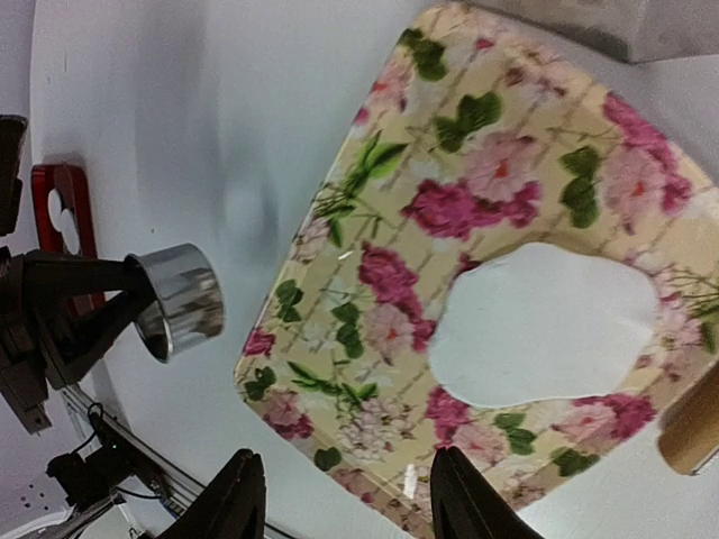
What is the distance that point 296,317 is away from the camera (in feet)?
0.824

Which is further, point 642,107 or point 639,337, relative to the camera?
point 639,337

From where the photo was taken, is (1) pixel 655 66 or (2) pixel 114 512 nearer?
(1) pixel 655 66

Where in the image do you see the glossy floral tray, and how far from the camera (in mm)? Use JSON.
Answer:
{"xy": [372, 192], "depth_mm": 201}

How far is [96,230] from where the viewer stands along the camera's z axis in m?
0.363

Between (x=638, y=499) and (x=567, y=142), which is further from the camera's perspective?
(x=638, y=499)

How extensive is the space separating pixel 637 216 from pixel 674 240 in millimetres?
23

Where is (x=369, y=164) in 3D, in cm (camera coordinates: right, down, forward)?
(0.9, -5.6, 19.8)

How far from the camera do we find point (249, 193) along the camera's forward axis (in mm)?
242

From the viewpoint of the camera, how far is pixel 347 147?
188mm

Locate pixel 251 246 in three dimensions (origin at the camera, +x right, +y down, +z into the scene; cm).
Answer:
(-6.8, -1.6, 25.5)

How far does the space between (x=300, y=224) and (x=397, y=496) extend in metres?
0.213

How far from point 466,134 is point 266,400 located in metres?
0.237

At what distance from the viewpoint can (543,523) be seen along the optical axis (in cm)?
21.0

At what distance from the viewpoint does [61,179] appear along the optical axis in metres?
0.368

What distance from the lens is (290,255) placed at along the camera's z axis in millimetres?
222

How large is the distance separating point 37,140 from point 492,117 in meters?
0.583

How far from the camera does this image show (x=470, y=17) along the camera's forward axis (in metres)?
0.144
